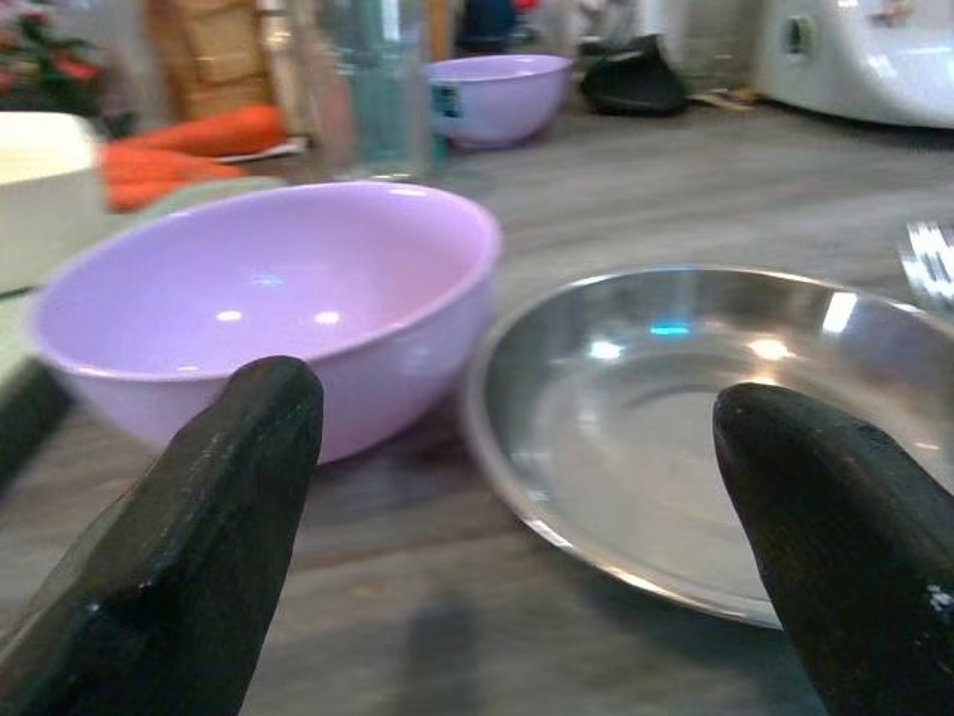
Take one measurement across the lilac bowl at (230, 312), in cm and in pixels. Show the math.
Real span ≈ 12.8 cm
Endpoints: (37, 299), (482, 331)
Span in pixels = sqrt((482 - 37)^2 + (331 - 299)^2) = 446 px
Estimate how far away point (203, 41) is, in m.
0.54
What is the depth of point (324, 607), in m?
0.16
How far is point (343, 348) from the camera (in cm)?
14.2
